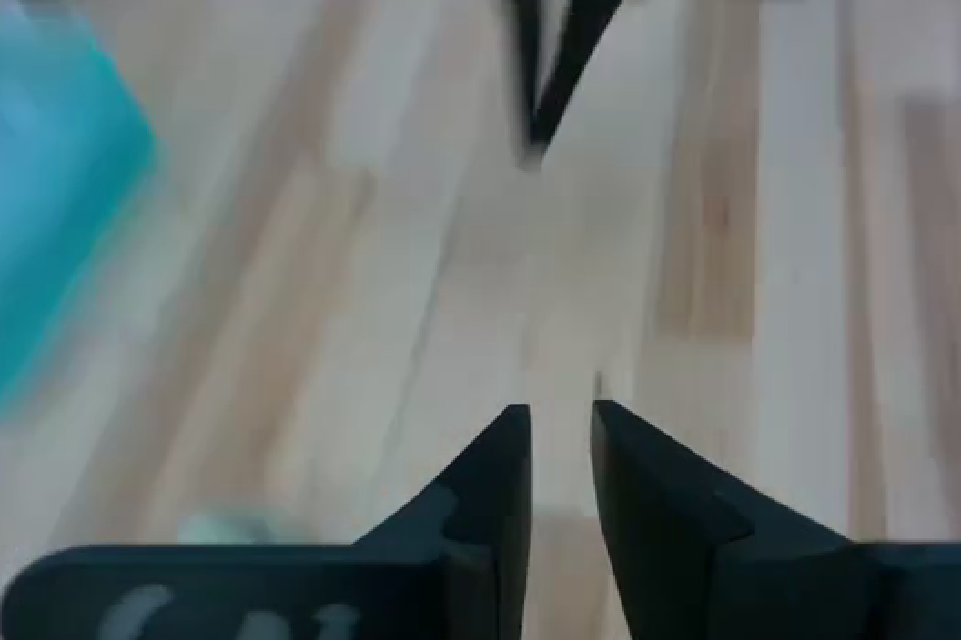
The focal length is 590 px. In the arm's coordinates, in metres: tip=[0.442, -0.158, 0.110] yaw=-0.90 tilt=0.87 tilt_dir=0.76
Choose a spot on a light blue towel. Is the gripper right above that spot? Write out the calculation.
Light blue towel: at (33, 139)
Where the gripper would land: (564, 535)
Offset right in the picture ≈ -0.239 m
Offset up in the picture ≈ 0.174 m
Picture right, in the arm's axes = (cos(yaw), sin(yaw)) = (cos(-0.90), sin(-0.90)) = (0.622, -0.783)
Picture up, in the arm's axes = (-sin(yaw), cos(yaw)) = (0.783, 0.622)
Move = offset right × picture right + offset up × picture up = -0.239 × (0.622, -0.783) + 0.174 × (0.783, 0.622) = (-0.012, 0.295) m
Target = tip + move = (0.442, -0.158) + (-0.012, 0.295) = (0.430, 0.137) m
Length of the move = √((-0.012)² + 0.295²) = 0.295 m
Lined up (within 0.02 m)? 0.295 ≥ 0.02, so no
